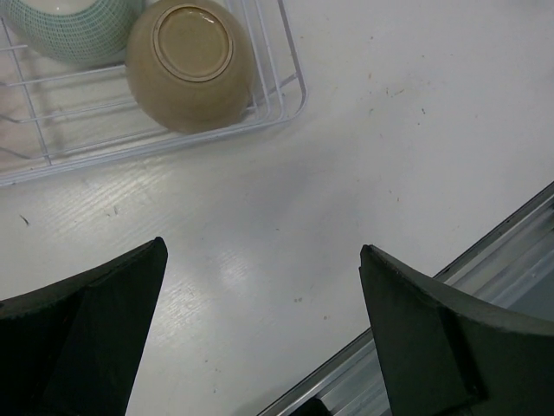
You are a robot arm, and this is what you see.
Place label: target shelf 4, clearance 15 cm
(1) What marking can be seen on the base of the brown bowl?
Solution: There is a round ring on its base.
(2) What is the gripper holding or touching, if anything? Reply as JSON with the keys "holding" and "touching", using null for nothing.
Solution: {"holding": null, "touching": null}
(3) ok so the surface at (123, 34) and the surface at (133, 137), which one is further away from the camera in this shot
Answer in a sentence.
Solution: Between the surface at (123, 34) and the surface at (133, 137), the greater distance from the camera belongs to the surface at (133, 137).
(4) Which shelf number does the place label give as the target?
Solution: Shelf 4
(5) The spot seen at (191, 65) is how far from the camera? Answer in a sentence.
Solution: From the viewpoint of this photo, the spot seen at (191, 65) is 250 millimeters away.
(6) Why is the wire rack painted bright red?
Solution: The wire rack isn't red; it's white.
